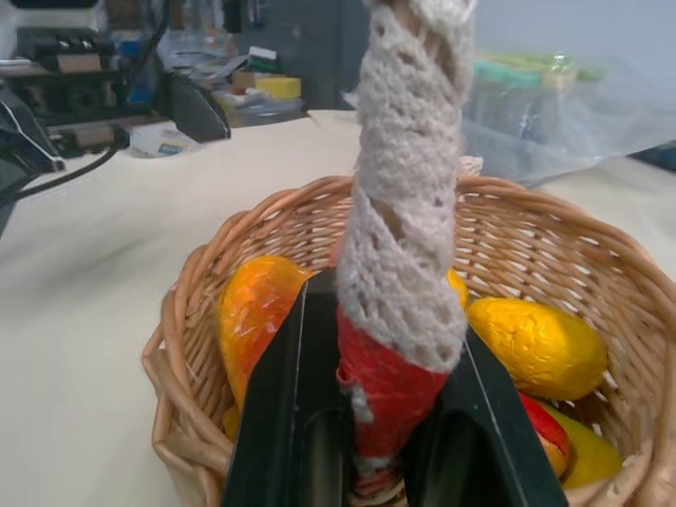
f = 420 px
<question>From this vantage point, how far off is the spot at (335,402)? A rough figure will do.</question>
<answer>Roughly 6 cm.</answer>
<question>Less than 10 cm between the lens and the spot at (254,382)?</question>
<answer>Yes.</answer>
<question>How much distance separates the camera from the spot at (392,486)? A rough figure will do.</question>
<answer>Roughly 7 cm.</answer>
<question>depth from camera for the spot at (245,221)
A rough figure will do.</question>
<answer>Roughly 19 cm.</answer>
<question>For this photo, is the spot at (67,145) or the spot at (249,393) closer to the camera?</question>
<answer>The spot at (249,393).</answer>
